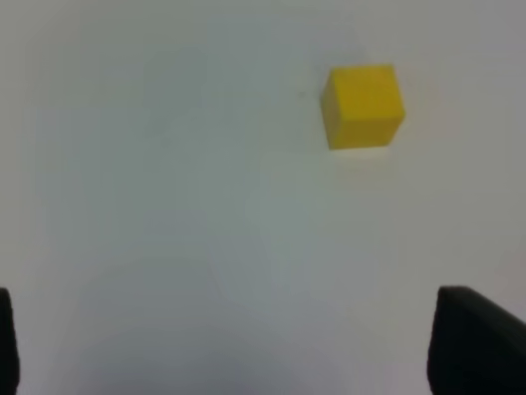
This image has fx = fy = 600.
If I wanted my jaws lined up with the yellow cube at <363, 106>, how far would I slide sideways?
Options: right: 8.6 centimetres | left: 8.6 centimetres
right: 8.6 centimetres
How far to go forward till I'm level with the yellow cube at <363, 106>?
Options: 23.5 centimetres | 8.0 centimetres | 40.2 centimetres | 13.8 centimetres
23.5 centimetres
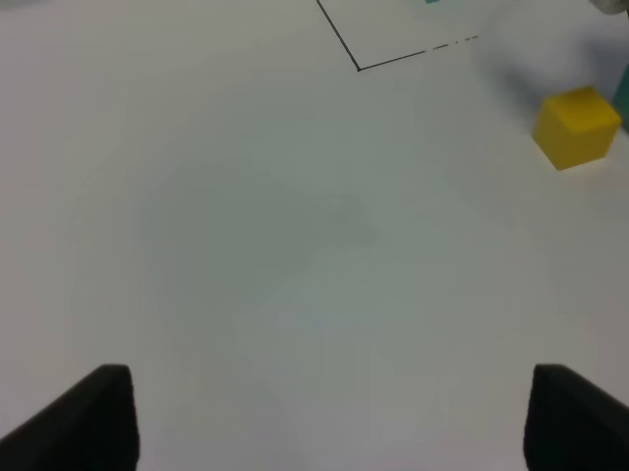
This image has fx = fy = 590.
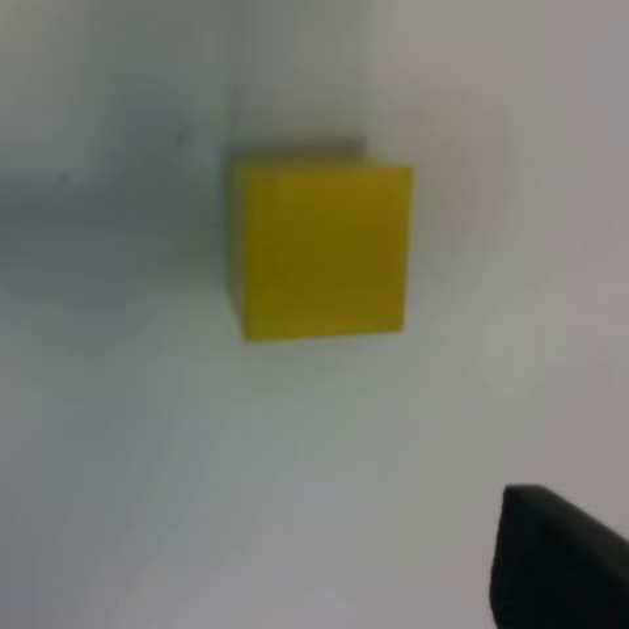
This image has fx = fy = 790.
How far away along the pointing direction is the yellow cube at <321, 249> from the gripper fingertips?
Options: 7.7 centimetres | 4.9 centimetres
7.7 centimetres
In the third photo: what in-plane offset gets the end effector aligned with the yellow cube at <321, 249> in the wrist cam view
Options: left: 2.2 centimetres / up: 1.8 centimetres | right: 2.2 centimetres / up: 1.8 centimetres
right: 2.2 centimetres / up: 1.8 centimetres
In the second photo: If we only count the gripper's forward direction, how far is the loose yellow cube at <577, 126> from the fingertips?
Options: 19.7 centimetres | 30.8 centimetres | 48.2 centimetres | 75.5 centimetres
30.8 centimetres
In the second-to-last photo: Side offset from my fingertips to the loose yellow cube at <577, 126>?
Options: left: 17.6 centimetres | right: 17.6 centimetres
right: 17.6 centimetres
